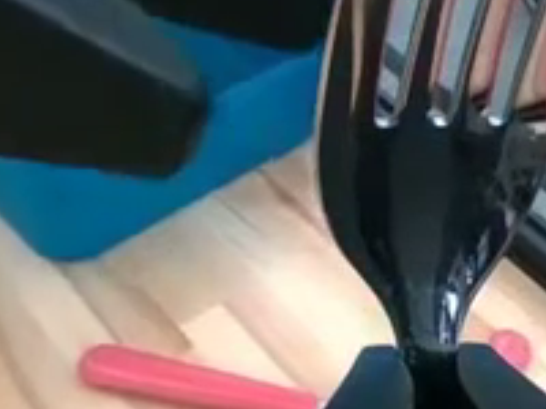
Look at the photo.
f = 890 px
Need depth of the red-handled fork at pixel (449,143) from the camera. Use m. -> Depth: 0.090 m.
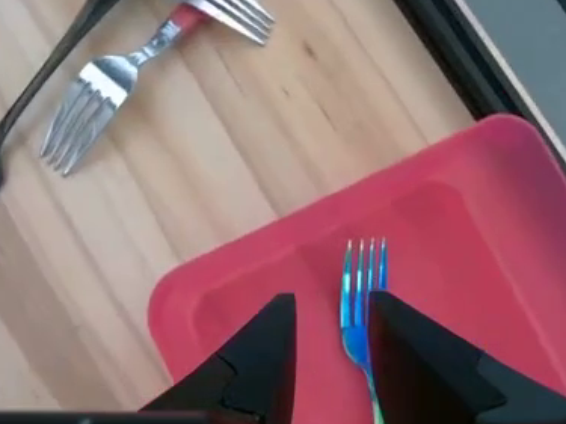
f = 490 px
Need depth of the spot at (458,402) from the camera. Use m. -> Depth: 0.061 m.
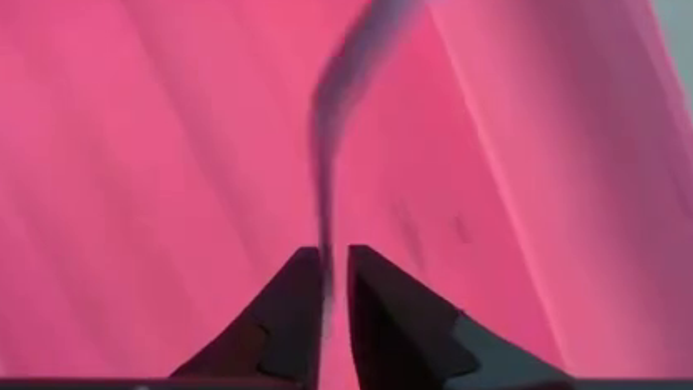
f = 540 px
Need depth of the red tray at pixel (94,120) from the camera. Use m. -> Depth: 0.146 m.
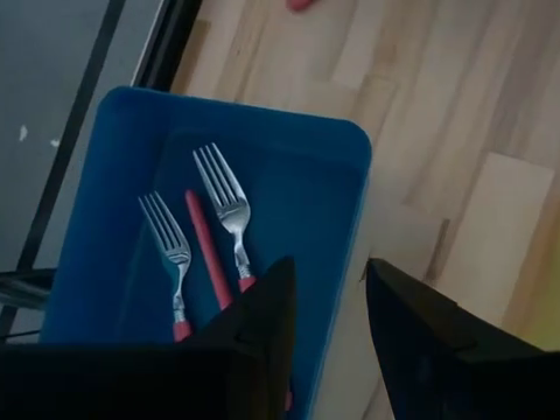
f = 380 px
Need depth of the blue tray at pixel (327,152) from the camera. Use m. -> Depth: 0.259 m.
